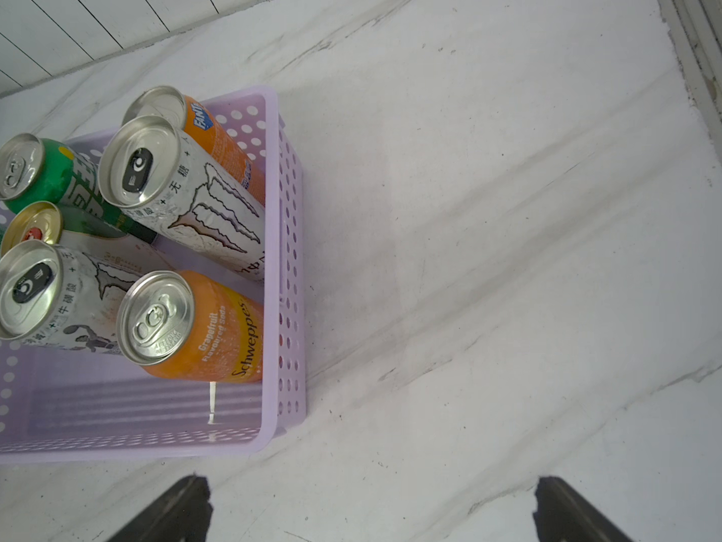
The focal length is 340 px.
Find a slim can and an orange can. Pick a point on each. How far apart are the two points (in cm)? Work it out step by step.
Slim can: pixel (160, 178), depth ≈ 18.5 cm
Orange can: pixel (188, 325), depth ≈ 19.7 cm
Difference in the image plane ≈ 7.6 cm
Depth difference = 19.7 - 18.5 = 1.2 cm
Total distance = √(difference in the image plane² + depth difference²) = √(7.6² + 1.2²) = 7.7 cm
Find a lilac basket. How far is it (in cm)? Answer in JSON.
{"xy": [2, 403], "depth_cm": 33.1}
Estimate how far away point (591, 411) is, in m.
0.24
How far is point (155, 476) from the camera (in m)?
0.30
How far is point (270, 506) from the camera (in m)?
0.27
